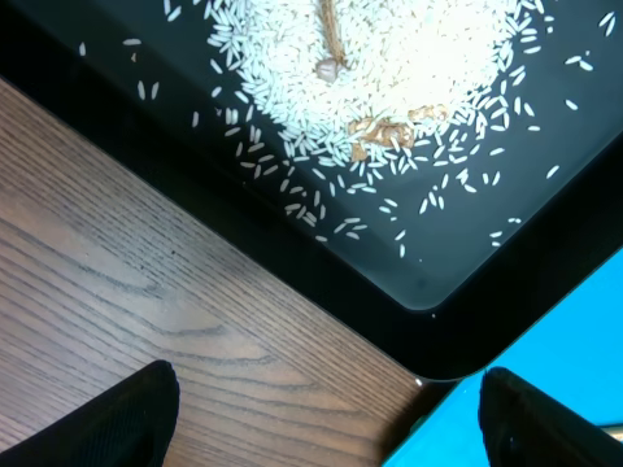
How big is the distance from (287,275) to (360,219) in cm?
4.6

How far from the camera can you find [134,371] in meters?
0.228

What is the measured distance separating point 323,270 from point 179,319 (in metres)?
0.081

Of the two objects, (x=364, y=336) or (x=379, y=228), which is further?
(x=379, y=228)

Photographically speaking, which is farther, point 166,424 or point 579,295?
point 579,295

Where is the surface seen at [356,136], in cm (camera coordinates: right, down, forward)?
(1.9, -4.1, 17.9)

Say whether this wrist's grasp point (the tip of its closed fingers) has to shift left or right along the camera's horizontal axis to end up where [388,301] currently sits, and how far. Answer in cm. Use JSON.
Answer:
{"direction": "right", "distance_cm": 3.5}

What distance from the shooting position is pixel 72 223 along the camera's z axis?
0.197 m

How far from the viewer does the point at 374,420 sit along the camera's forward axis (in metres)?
0.243

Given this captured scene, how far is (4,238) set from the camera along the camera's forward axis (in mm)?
199

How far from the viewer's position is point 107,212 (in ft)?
0.639

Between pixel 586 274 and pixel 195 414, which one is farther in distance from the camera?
pixel 195 414

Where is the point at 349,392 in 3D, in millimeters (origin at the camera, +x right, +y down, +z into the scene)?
(22, 89, 235)

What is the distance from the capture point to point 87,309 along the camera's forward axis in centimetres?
21.4

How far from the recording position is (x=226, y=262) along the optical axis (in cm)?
20.5

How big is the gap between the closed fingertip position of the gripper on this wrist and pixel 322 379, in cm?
14.4

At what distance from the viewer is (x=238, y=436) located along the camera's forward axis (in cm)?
24.6

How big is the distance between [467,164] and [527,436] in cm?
13.4

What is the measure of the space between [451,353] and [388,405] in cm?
6.8

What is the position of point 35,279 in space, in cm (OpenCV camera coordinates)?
(-13.2, 2.2, 20.8)

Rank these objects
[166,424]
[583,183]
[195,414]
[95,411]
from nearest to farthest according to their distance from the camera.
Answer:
[95,411], [166,424], [583,183], [195,414]

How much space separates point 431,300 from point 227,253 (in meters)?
0.104

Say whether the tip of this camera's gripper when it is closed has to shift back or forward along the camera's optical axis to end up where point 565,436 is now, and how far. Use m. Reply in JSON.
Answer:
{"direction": "back", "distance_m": 0.033}

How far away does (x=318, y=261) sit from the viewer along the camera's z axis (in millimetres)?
195

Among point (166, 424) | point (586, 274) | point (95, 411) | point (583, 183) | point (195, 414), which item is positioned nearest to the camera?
point (95, 411)

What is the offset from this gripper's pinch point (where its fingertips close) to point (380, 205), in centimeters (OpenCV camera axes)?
(2.8, -4.7, 9.6)

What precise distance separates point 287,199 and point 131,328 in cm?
10.7
